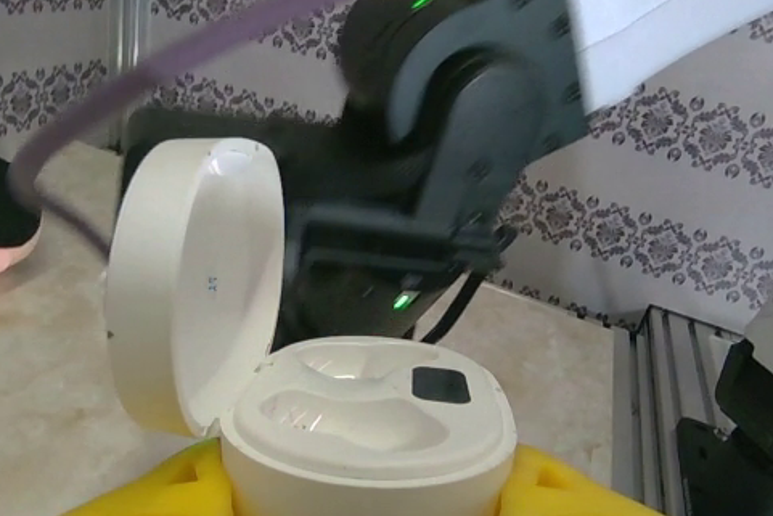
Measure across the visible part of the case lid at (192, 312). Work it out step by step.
Real span: about 3.6 cm
Opposite edges: (185, 434), (202, 141)
Span in pixels = sqrt((202 - 185)^2 + (434 - 141)^2) = 293 px
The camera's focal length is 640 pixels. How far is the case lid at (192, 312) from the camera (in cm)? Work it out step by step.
Distance = focal length * real span / span in pixels = 640 * 3.6 / 293 = 7.9 cm
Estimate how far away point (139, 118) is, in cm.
20.4
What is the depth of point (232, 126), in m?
0.21
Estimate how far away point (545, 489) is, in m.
0.07
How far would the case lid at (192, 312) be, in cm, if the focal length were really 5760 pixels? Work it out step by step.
Distance = focal length * real span / span in pixels = 5760 * 3.6 / 293 = 70.8 cm
